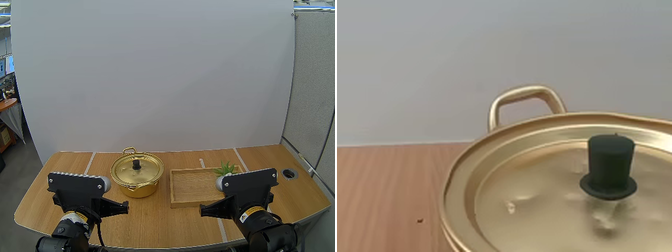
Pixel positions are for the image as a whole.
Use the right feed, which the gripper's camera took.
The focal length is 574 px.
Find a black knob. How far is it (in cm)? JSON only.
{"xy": [607, 169], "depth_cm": 27.4}
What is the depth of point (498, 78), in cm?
47.2
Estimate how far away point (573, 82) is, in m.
0.47
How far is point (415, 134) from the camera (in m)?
0.50
